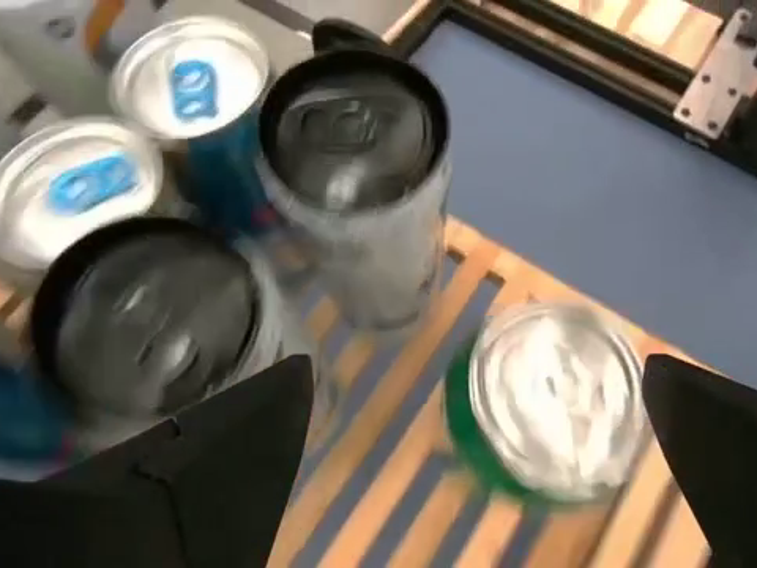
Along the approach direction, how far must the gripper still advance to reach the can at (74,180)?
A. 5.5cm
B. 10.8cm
A. 5.5cm
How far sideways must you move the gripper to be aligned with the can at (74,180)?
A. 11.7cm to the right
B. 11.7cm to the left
B. 11.7cm to the left
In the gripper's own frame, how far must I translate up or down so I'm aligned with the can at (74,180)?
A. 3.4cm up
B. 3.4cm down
A. 3.4cm up
